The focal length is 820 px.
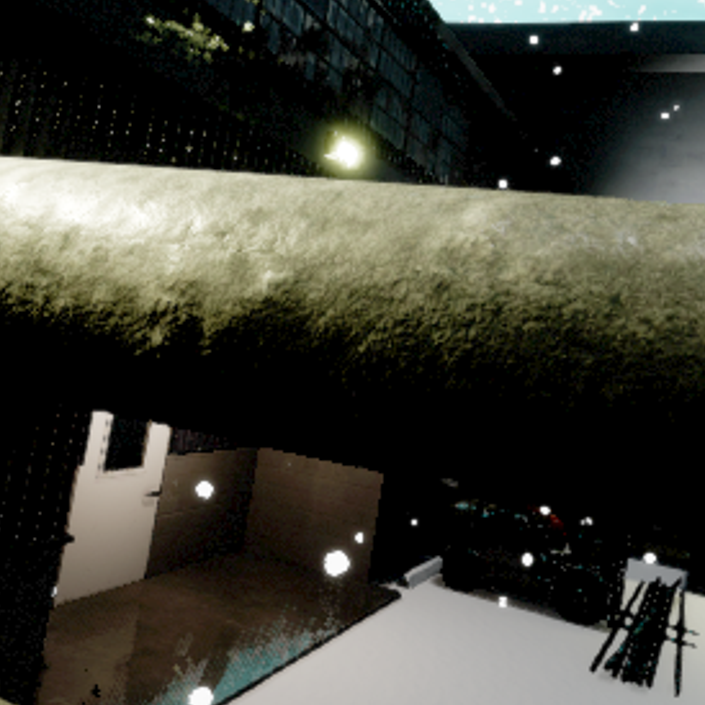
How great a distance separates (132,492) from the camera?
9997 mm

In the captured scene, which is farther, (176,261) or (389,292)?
(176,261)

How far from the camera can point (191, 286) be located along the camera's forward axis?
2.83 m

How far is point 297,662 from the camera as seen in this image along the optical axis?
874 cm

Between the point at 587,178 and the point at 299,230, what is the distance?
16.2 m

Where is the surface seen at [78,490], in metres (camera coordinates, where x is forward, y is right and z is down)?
(9.17, -2.91, 1.41)

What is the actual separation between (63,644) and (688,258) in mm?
7598

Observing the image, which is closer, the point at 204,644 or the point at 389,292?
the point at 389,292

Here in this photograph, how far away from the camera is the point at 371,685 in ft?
27.7

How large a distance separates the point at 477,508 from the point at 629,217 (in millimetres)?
9991

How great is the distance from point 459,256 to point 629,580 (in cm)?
1322

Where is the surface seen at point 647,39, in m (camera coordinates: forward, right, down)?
(16.23, 6.13, -6.54)

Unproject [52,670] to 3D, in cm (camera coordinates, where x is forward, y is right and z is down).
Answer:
(765, -259, 271)

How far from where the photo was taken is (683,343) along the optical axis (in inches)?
85.6

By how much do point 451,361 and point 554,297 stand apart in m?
0.36

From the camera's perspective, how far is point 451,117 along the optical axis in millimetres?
12451

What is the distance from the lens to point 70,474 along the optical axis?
6.09m

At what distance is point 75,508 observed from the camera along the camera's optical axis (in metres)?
9.19

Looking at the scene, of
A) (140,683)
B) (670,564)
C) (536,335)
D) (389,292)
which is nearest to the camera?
(536,335)

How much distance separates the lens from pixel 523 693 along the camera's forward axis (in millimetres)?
8750

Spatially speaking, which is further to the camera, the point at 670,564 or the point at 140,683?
the point at 670,564

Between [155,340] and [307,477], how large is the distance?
9.32 metres

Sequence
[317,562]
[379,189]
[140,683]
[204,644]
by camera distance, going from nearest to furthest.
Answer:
[379,189] → [140,683] → [204,644] → [317,562]
